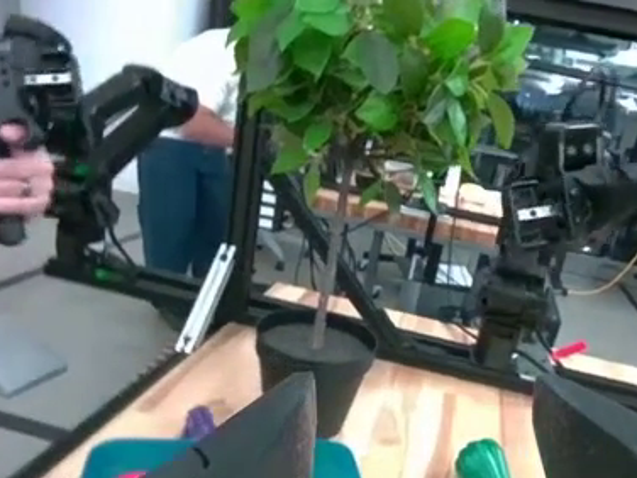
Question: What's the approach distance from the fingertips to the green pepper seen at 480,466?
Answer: Close to 31.9 centimetres.

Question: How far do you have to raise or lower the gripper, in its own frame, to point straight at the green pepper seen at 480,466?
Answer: Shift 25.8 centimetres down.

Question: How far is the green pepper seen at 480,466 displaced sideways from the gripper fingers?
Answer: 7.5 centimetres to the right, roughly.

